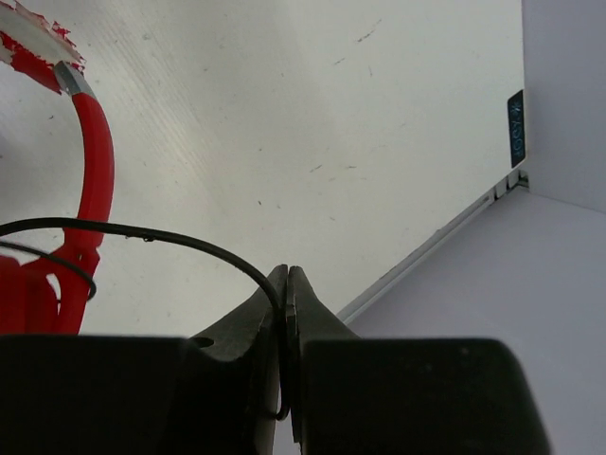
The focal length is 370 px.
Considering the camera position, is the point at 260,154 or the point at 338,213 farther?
the point at 338,213

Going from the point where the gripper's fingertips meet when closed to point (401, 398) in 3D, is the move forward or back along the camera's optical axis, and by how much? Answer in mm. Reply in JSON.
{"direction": "back", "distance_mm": 118}

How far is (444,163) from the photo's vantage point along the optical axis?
1.544 ft

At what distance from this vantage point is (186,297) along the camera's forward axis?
359mm

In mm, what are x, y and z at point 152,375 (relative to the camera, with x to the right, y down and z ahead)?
(-13, 13, 33)

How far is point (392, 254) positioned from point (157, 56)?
1.134ft

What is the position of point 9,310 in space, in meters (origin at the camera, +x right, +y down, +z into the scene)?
(-0.108, 0.028, 0.134)

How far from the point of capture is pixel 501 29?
43.7cm

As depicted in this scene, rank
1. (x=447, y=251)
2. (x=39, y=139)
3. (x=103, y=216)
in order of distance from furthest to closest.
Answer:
(x=447, y=251) → (x=39, y=139) → (x=103, y=216)

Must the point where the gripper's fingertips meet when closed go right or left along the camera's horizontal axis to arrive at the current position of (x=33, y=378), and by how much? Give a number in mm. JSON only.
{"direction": "left", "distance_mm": 17}

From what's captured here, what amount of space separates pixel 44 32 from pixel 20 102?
0.432 feet

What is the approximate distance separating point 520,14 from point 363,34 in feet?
0.777

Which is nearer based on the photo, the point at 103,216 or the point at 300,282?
the point at 300,282

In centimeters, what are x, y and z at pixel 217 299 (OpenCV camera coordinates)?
(-8.8, 6.7, 37.8)

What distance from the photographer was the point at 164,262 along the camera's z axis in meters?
0.336

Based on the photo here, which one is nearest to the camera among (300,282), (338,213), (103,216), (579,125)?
(300,282)

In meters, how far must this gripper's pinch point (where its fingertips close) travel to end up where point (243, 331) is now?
0.067

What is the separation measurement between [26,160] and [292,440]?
0.282m

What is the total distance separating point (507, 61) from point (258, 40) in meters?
0.335

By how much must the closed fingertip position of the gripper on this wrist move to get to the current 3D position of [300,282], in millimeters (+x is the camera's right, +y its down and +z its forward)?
(5, 0, -26)

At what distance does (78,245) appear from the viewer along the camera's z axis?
15.2 cm

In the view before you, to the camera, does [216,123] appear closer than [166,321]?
Yes

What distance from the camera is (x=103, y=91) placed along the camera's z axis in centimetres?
26.7

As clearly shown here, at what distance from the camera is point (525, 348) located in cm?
42.4

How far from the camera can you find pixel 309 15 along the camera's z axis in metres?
0.320

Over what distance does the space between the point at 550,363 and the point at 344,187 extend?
0.298 meters

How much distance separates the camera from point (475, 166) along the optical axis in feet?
1.650
